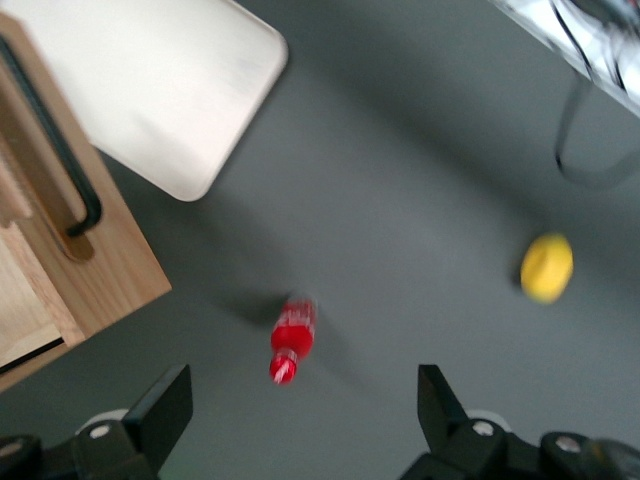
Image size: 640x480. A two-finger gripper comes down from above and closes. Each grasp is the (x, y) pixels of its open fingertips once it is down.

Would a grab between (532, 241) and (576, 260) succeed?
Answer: Yes

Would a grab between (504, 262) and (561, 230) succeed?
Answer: No

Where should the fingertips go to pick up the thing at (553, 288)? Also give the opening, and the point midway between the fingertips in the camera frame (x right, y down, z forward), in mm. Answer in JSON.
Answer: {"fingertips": [[519, 253], [568, 283]], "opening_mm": 86, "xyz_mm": [311, 40, 542]}

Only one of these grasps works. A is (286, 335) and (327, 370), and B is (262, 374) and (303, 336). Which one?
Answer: B

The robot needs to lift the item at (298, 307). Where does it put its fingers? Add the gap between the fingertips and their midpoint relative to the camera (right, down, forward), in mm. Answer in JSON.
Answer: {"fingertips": [[262, 344], [301, 381]], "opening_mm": 62, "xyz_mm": [-48, 140, 438]}

